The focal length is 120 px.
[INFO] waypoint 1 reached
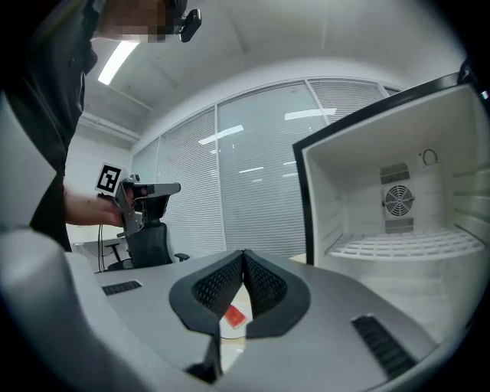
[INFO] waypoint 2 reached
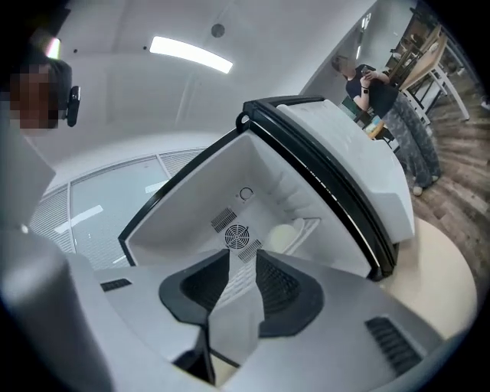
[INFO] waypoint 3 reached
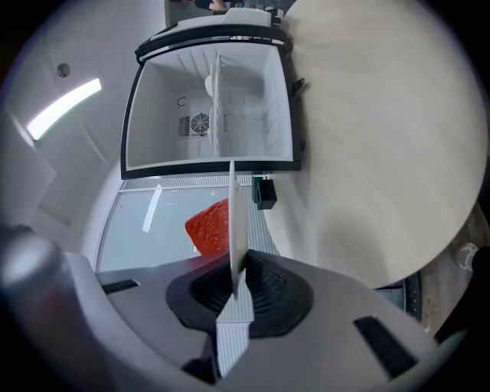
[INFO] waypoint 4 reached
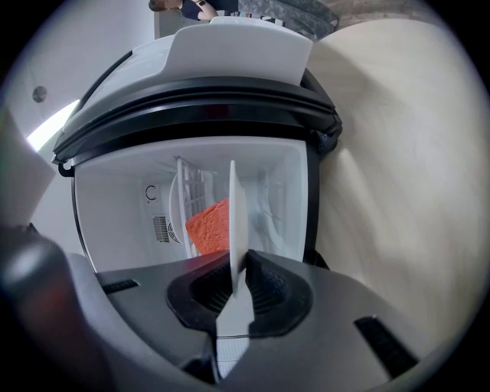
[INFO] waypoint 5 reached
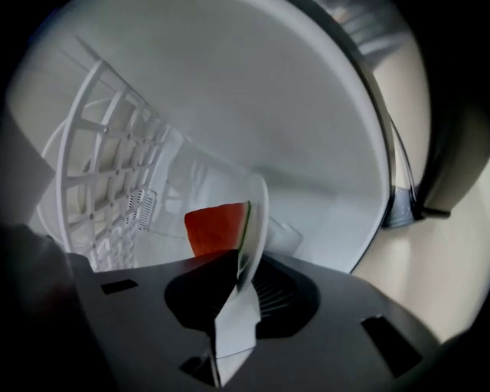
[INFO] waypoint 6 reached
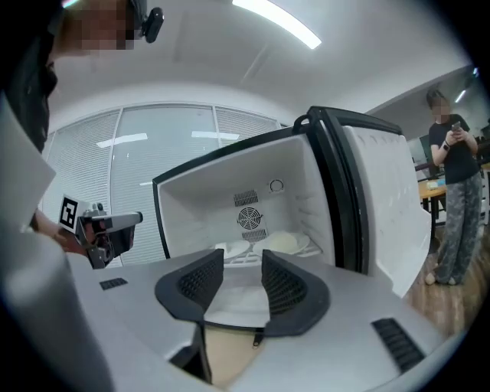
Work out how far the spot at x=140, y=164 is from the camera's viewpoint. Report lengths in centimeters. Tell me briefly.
Estimated at 81.1 cm.
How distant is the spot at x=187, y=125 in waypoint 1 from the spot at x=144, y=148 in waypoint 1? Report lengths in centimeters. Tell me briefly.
Roughly 121.0 cm.
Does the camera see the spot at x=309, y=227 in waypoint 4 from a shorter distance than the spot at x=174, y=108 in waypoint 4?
Nope.
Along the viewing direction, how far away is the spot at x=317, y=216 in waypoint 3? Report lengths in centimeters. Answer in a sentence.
I'd say 25.0 cm.
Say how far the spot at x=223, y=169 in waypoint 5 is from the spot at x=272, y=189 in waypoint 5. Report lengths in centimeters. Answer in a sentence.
That's roughly 10.2 cm.
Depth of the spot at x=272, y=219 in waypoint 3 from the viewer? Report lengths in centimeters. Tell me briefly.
Estimated at 61.1 cm.
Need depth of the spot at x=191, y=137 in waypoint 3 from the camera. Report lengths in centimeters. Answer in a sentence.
Its depth is about 41.6 cm.
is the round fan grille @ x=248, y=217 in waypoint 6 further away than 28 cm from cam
Yep.
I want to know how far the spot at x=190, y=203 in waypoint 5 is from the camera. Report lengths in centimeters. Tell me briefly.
Approximately 21.3 cm.
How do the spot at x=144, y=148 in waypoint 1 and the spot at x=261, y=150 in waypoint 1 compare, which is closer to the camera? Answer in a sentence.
Pretty sure it's the spot at x=261, y=150 in waypoint 1.
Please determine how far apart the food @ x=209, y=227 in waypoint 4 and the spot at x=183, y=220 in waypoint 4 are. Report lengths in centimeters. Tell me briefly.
About 6.3 cm, straight-line.
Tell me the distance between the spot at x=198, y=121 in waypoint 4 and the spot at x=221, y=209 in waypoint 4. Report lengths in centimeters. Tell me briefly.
approx 9.8 cm
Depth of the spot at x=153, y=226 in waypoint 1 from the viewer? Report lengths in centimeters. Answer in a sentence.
It's roughly 118.1 cm from the lens.
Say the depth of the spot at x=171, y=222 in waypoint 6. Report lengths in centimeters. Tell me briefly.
About 29.1 cm.
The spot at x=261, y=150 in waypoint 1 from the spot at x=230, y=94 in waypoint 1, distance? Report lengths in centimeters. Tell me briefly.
About 93.6 cm apart.
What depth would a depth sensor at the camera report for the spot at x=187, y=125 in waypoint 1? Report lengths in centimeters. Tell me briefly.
Around 137.6 cm.
